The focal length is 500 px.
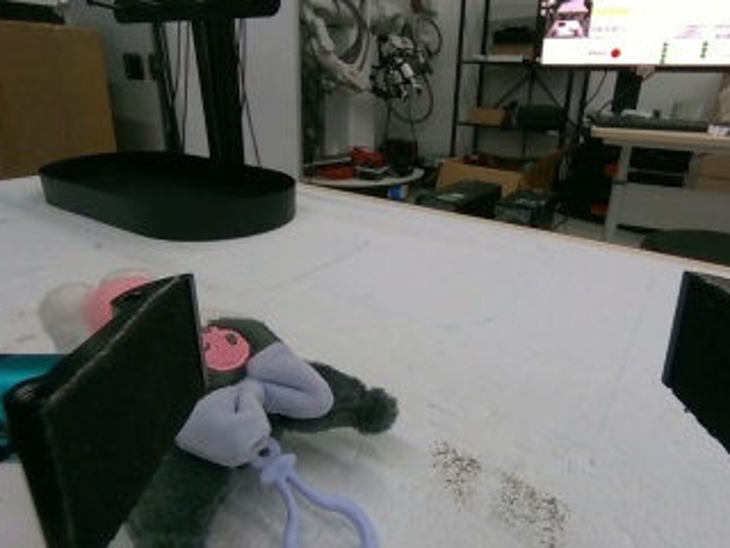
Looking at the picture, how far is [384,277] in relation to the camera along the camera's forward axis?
340 millimetres

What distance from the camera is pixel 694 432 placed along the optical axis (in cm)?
19.6

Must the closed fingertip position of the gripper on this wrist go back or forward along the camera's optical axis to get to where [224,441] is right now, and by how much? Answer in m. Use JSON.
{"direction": "forward", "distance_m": 0.021}

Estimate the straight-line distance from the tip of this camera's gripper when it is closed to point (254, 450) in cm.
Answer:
6.4

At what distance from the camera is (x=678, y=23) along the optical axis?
137.8cm

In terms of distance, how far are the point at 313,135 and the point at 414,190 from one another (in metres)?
0.741

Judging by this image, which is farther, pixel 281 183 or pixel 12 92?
pixel 12 92

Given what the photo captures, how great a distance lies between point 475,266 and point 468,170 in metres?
2.380

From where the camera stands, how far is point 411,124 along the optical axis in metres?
3.501

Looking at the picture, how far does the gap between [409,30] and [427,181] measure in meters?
0.937

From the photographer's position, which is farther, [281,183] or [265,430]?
[281,183]

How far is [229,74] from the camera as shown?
1.700 ft

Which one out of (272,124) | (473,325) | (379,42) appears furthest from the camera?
(379,42)

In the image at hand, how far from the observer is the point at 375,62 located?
9.702ft

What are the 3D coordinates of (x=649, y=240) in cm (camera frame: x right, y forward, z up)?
(60.0, 102.4, 7.0)

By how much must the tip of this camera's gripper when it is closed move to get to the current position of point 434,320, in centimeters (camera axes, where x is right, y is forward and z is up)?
(2.7, 17.1, -2.0)

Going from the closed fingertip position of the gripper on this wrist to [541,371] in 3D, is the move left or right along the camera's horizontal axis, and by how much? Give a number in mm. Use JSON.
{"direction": "right", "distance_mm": 73}

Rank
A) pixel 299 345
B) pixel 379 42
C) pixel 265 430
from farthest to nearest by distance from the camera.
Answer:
pixel 379 42 → pixel 299 345 → pixel 265 430

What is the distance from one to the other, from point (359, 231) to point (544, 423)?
0.858 feet

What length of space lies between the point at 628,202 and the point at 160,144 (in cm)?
197.5

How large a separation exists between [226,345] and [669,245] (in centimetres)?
108.0

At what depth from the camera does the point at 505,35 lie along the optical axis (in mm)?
2840

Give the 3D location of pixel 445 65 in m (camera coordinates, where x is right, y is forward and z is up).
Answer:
(0.532, 3.226, 1.369)

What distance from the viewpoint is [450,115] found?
3.316 m

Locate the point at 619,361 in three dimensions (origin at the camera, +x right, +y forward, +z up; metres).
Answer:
(0.128, 0.244, -0.044)

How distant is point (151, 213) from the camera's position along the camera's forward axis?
1.305ft
